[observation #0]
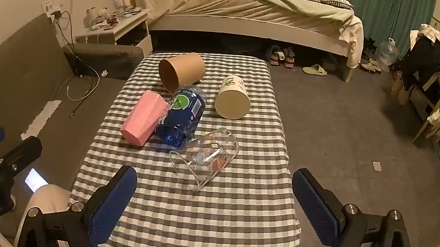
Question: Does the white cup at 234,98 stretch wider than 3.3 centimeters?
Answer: yes

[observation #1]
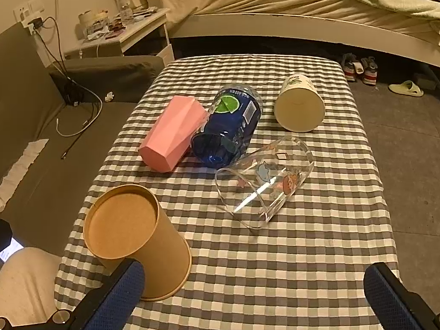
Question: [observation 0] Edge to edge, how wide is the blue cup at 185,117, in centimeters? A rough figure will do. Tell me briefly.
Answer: My estimate is 6 centimeters.

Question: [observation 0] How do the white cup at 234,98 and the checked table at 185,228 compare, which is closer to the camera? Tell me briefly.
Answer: I'd say the checked table.

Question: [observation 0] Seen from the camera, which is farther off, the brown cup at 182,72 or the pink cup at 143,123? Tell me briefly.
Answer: The brown cup, it's more distant.

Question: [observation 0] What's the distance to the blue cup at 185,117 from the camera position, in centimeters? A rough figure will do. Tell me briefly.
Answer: 32 centimeters or so.

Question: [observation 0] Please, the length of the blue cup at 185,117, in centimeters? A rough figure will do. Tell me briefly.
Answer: Around 13 centimeters long.

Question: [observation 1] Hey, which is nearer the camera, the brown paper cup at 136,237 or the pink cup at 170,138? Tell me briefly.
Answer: Closer: the brown paper cup

